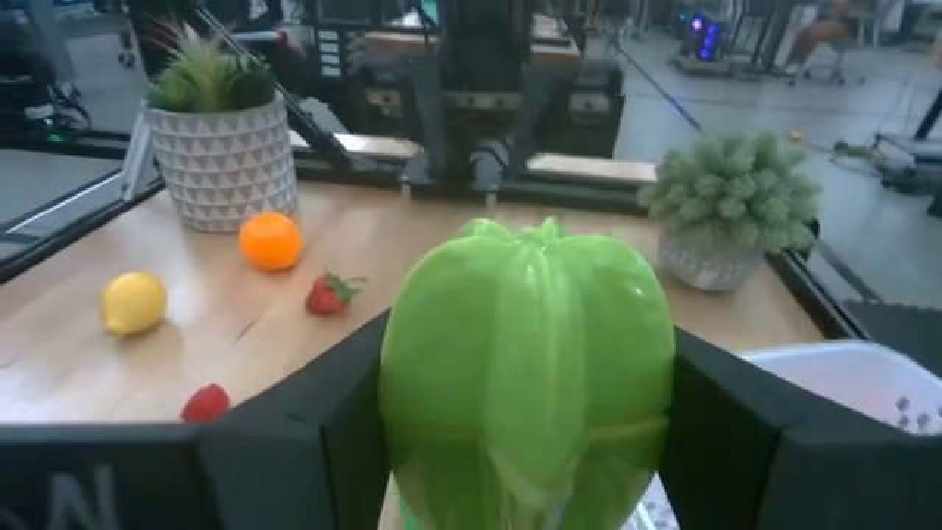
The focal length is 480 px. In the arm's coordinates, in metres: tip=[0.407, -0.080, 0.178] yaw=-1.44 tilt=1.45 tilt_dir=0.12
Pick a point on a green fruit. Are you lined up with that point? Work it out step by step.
Green fruit: at (527, 343)
Spot straight below the gripper: below the image
Gap right in the image ~ -0.003 m
Gap up in the image ~ -0.029 m, ignoring height (the point only appears above the landing spot because of the viewpoint)
Image right, in the arm's axes = (cos(yaw), sin(yaw)) = (cos(-1.44), sin(-1.44)) = (0.130, -0.991)
Image up, in the arm's axes = (-sin(yaw), cos(yaw)) = (0.991, 0.130)
Move = gap right * image right + gap up * image up = -0.003 * (0.130, -0.991) + (-0.029) * (0.991, 0.130) = (-0.029, -0.001) m
New position = tip + move = (0.407, -0.080) + (-0.029, -0.001) = (0.378, -0.081) m
Distance to move = sqrt((-0.029)**2 + (-0.001)**2) = 0.029 m
Lined up (within 0.02 m)? 0.029 >= 0.02, so no
